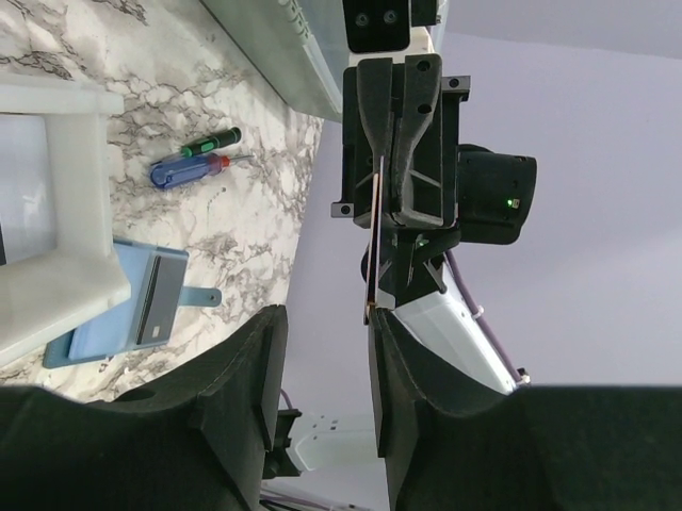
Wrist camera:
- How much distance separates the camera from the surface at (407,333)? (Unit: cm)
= 11.3
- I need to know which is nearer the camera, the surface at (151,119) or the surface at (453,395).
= surface at (453,395)
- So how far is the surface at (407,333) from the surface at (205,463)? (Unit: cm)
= 6.2
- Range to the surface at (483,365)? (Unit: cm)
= 40.5
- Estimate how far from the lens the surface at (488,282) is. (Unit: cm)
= 84.0
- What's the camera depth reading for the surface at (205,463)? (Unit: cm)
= 6.7
